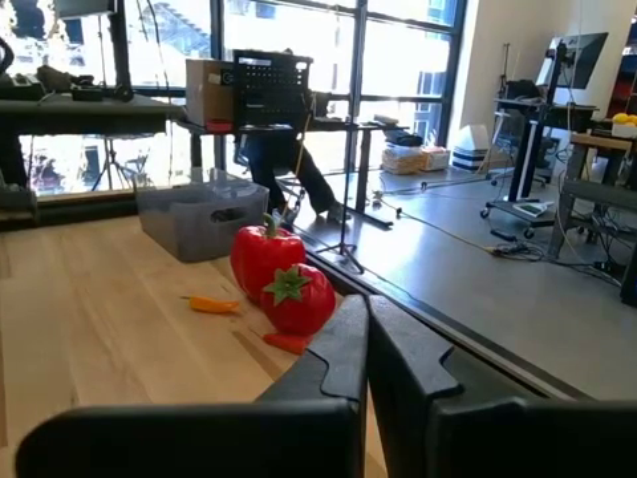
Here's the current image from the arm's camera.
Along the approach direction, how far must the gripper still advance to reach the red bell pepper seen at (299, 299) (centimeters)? 24.7 cm
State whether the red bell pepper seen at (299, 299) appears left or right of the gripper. Left
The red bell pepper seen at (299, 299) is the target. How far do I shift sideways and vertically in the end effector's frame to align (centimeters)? Left: 4.1 cm and down: 12.9 cm
